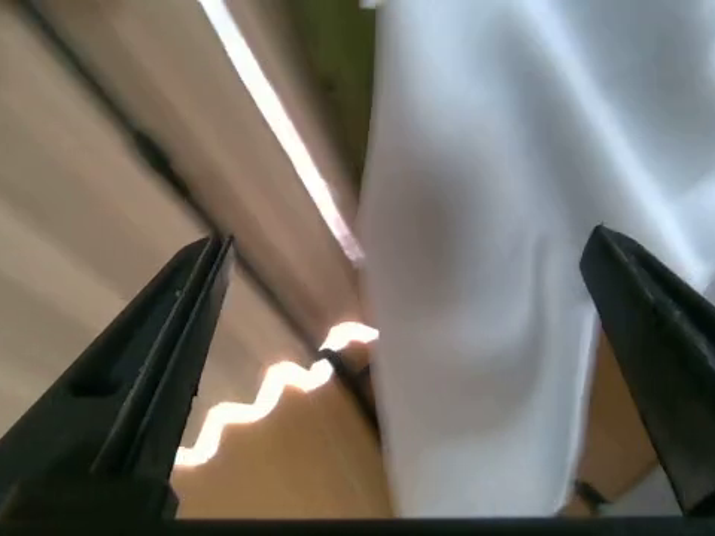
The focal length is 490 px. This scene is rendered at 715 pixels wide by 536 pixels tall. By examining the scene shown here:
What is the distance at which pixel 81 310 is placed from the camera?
2.844 ft

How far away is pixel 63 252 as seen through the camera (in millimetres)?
760

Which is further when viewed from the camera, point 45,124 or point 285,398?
point 285,398

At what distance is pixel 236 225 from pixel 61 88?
1.195ft

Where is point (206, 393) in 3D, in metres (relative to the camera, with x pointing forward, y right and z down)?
(1.199, -0.376, 0.312)

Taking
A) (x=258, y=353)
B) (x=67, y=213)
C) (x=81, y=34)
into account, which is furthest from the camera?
(x=258, y=353)

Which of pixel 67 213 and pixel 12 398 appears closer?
pixel 67 213

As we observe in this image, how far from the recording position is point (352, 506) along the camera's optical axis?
3.534ft

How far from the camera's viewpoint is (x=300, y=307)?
113.9 centimetres

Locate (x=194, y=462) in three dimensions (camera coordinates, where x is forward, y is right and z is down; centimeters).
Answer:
(126.5, -42.9, 51.1)

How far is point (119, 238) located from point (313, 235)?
36.1 centimetres

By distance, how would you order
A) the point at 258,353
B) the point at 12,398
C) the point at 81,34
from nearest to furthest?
the point at 81,34, the point at 12,398, the point at 258,353

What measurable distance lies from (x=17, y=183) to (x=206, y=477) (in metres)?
0.863

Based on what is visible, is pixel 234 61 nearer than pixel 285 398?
Yes

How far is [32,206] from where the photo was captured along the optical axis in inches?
27.65

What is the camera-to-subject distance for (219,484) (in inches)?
47.68

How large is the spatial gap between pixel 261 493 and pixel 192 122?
2.873ft

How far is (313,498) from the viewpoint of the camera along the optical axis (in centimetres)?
111.6

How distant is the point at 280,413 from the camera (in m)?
1.264

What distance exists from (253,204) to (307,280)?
0.843 feet

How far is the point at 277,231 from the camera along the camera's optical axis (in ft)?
3.182

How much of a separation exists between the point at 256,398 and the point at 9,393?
0.543 m

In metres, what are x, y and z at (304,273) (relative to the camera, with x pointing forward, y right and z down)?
(1.079, -0.119, 0.011)
